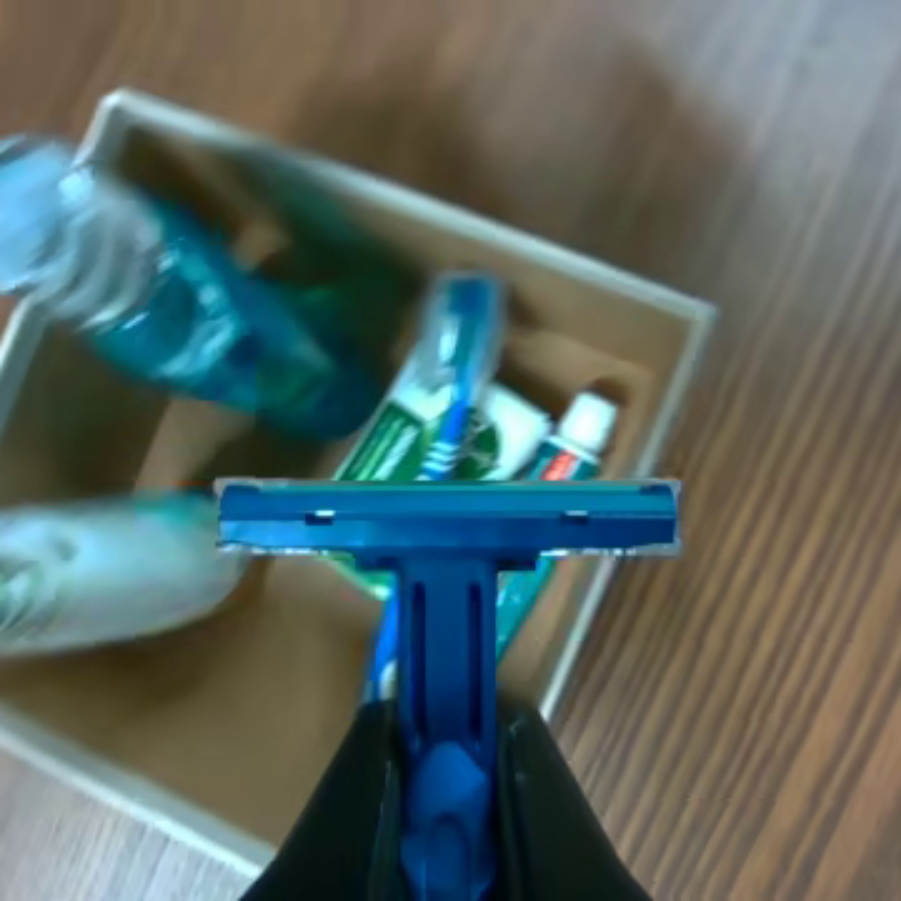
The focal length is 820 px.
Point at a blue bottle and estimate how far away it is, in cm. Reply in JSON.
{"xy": [63, 239], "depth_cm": 15.8}
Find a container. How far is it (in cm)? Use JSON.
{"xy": [186, 722], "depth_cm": 28.5}
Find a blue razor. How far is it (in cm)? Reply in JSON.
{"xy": [446, 534], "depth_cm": 8.4}
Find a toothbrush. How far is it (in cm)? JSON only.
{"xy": [464, 326], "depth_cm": 27.6}
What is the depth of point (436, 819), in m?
0.08
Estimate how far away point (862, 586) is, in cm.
29.5
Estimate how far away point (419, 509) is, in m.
0.08
